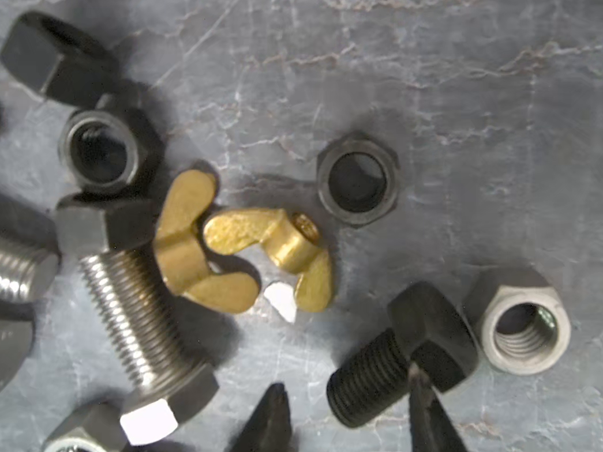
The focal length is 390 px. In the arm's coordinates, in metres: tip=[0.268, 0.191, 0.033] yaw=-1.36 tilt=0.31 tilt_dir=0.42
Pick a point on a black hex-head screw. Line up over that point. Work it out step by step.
Black hex-head screw: pixel (360, 392)
Spot straight below the gripper: (358, 383)
Offset right in the image ≈ 0.001 m
Offset up in the image ≈ -0.002 m
Image right, in the arm's axes = (cos(yaw), sin(yaw)) = (cos(-1.36), sin(-1.36)) = (0.209, -0.978)
Image up, in the arm's axes = (-sin(yaw), cos(yaw)) = (0.978, 0.209)
Move = offset right × image right + offset up × image up = 0.001 × (0.209, -0.978) + (-0.002) × (0.978, 0.209) = (-0.002, -0.001) m
Goal = tip + move = (0.268, 0.191) + (-0.002, -0.001) = (0.266, 0.190) m
Distance to move = √((-0.002)² + (-0.001)²) = 0.002 m
Lined up before moving (within 0.02 m)? 0.002 < 0.02, so yes
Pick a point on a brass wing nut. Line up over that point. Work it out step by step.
Brass wing nut: pixel (287, 236)
Spot straight below the gripper: (358, 383)
Offset right in the image ≈ -0.018 m
Offset up in the image ≈ 0.039 m
Image right, in the arm's axes = (cos(yaw), sin(yaw)) = (cos(-1.36), sin(-1.36)) = (0.209, -0.978)
Image up, in the arm's axes = (-sin(yaw), cos(yaw)) = (0.978, 0.209)
Move = offset right × image right + offset up × image up = -0.018 × (0.209, -0.978) + 0.039 × (0.978, 0.209) = (0.034, 0.026) m
Goal = tip + move = (0.268, 0.191) + (0.034, 0.026) = (0.302, 0.217) m
Distance to move = √(0.034² + 0.026²) = 0.043 m
Lined up before moving (within 0.02 m)? 0.043 ≥ 0.02, so no
